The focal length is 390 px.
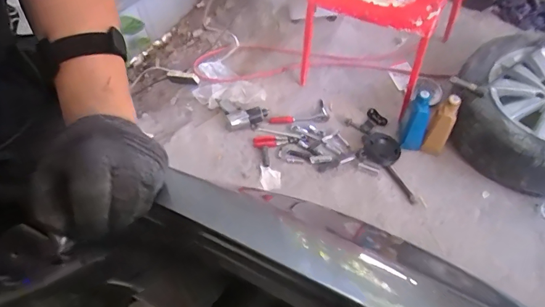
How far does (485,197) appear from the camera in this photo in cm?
136.7

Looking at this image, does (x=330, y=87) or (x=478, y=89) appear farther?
(x=330, y=87)

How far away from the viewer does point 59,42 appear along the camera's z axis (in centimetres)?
36.7

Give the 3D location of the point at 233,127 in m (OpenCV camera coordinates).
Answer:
(-0.144, -0.094, 1.438)

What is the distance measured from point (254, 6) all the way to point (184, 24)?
420 millimetres

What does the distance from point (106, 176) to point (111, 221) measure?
0.113ft

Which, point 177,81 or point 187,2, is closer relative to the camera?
point 177,81

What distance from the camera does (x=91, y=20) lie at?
0.370 m

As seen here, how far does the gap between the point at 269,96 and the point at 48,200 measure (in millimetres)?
1255

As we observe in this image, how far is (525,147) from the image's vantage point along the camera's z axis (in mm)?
1250

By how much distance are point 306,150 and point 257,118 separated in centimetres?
22.0

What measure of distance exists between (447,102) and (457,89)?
0.207 feet

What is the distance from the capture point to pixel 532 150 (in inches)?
49.58

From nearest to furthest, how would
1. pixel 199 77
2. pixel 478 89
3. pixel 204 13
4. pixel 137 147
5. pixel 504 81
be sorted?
1. pixel 137 147
2. pixel 478 89
3. pixel 504 81
4. pixel 199 77
5. pixel 204 13

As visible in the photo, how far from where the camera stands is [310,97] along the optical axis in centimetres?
153.5

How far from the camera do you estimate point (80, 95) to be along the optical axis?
1.198 feet

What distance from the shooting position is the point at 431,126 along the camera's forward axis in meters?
1.305

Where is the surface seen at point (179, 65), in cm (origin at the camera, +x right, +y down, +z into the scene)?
(-44.4, -42.3, 186.7)

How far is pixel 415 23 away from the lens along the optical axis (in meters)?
1.064

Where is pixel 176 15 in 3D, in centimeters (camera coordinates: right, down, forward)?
(-51.6, -74.1, 208.9)

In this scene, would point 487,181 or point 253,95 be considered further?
point 253,95

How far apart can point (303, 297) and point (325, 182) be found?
106.9cm

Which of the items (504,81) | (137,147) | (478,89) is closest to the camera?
(137,147)
